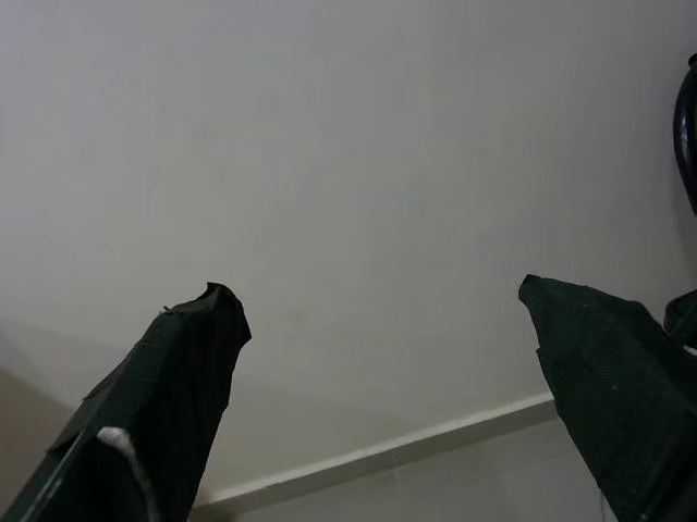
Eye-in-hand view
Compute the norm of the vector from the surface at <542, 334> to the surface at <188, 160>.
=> 558 mm.
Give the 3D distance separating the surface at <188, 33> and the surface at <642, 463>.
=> 564 mm.
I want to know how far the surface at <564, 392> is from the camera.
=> 87 mm.
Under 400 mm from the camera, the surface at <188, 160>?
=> No.
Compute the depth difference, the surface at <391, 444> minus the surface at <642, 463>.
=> 860 mm.
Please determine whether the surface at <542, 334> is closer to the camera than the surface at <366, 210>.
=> Yes.
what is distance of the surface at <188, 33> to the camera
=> 496 mm.
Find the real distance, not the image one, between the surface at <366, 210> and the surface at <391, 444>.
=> 545 mm.
